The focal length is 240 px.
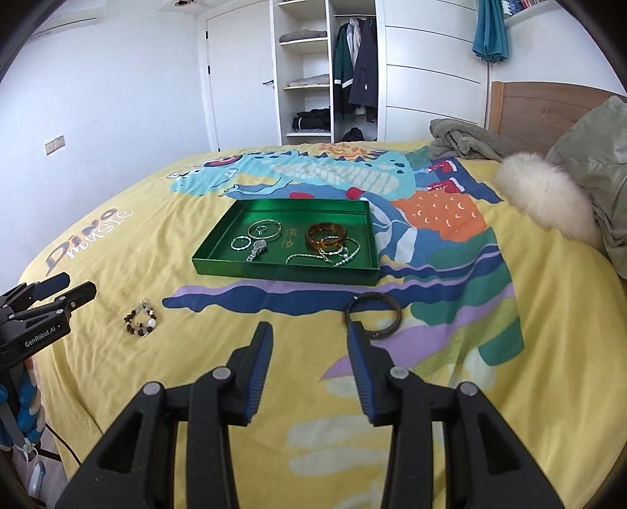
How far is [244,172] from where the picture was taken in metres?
0.793

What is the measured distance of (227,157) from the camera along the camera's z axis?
1.069 metres

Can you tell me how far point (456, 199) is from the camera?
0.456 metres

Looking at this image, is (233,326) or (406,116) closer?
(233,326)

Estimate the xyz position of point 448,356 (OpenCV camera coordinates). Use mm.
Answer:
(155, 104, 223)

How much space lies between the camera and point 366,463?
0.158 meters

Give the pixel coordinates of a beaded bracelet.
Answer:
(141,323)

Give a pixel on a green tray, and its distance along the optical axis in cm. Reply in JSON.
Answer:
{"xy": [274, 274], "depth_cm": 36.0}

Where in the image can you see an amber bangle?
(326,236)

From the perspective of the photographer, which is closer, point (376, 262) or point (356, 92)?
point (376, 262)

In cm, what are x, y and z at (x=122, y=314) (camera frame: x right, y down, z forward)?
(-32.7, 8.8, 31.6)

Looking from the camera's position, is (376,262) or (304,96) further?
(304,96)

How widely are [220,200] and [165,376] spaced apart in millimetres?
490

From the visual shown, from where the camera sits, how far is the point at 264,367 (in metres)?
0.094

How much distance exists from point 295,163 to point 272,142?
5.308ft

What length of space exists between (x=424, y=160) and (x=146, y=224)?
0.953 m

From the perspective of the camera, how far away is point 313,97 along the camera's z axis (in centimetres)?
174.3

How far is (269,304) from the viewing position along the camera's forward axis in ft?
1.087

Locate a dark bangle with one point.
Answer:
(373, 315)

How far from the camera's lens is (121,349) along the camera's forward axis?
265 mm

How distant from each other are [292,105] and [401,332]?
6.199 feet
